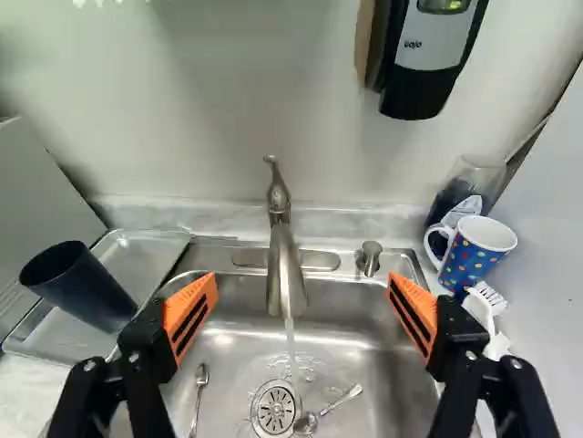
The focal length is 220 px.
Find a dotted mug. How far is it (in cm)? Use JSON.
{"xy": [474, 251], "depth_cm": 36.2}
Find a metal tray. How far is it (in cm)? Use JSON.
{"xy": [156, 258], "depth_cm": 53.8}
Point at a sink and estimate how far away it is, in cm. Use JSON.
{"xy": [360, 350], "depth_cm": 55.2}
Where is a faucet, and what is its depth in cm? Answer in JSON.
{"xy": [284, 265], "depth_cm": 26.5}
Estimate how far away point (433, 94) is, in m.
0.284
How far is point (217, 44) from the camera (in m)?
0.347
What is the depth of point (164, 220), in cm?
58.9
